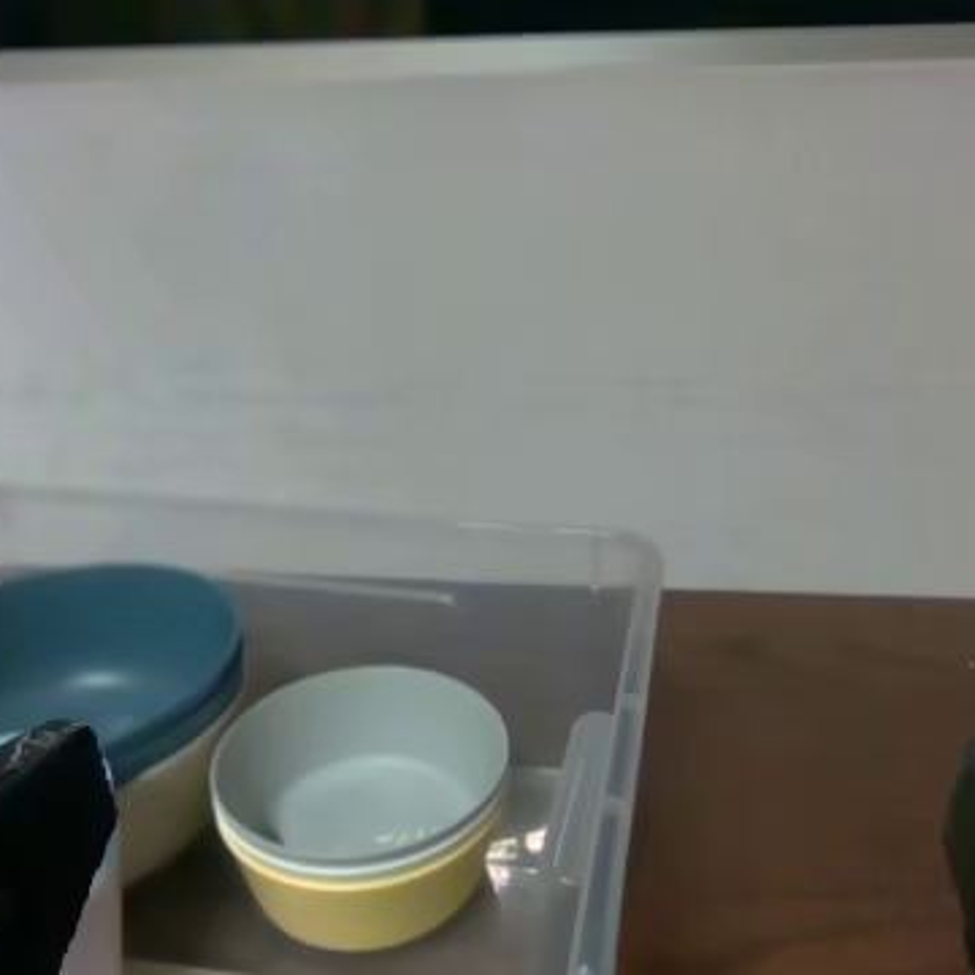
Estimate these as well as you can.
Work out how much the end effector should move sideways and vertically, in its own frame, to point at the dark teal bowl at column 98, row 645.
Left 20.5cm, down 17.7cm.
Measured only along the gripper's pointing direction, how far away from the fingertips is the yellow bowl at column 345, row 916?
15.3cm.
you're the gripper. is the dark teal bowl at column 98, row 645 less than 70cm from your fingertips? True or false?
True.
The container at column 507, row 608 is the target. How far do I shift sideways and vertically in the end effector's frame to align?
Left 0.5cm, down 15.2cm.
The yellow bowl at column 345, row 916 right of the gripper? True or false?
False.
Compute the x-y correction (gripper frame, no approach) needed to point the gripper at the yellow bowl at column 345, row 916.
Left 6.3cm, down 20.6cm.
